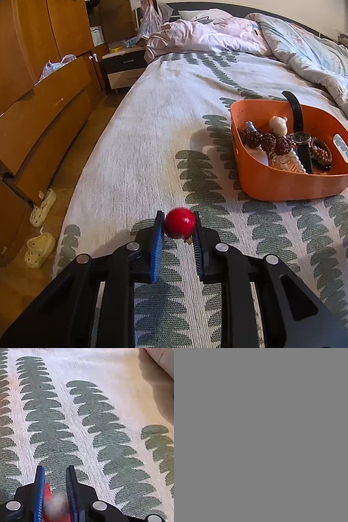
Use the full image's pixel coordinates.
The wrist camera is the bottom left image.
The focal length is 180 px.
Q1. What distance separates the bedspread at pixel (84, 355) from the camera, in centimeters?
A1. It's about 30.8 centimeters away.

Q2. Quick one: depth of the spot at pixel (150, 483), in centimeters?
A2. Roughly 18.6 centimeters from the viewpoint.

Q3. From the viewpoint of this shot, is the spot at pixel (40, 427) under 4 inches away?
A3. No.

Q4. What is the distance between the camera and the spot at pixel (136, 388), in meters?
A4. It's roughly 0.274 meters from the lens.

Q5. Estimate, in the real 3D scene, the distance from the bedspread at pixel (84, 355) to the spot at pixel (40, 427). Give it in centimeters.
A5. roughly 17.8 centimeters

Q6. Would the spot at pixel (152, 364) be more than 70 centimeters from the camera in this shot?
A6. No.

